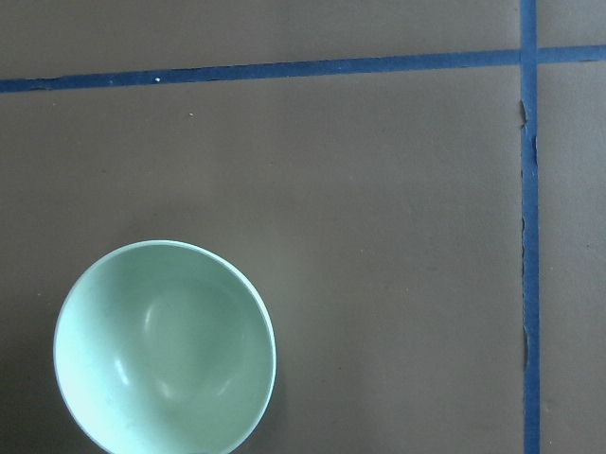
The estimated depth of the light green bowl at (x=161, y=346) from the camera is 30 cm.
